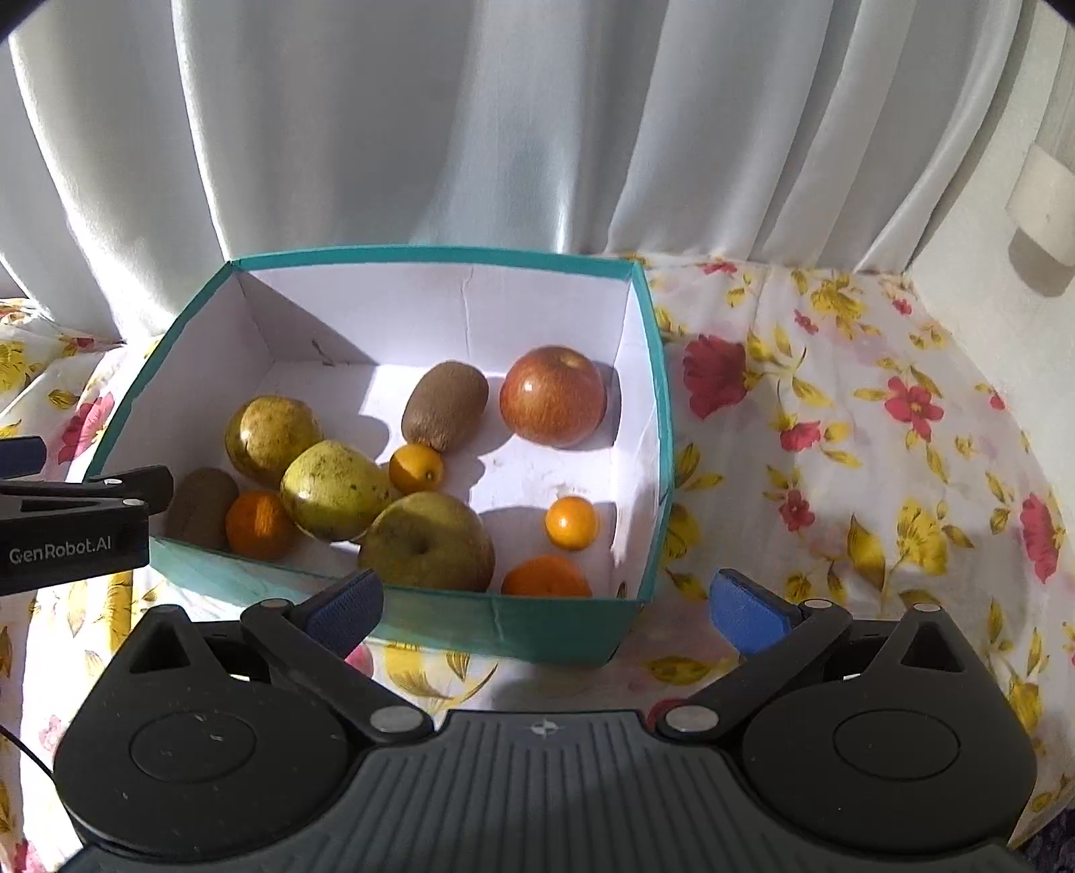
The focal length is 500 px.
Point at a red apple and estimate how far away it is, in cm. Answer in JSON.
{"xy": [554, 401], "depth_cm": 28.1}
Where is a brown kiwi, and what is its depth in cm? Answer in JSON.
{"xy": [442, 416], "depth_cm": 29.2}
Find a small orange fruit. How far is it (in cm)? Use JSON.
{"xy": [572, 522], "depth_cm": 27.0}
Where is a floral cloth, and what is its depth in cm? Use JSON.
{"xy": [848, 462], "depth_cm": 31.8}
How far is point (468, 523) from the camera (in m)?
0.232
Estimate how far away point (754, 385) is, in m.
0.353
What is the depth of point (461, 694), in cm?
23.3
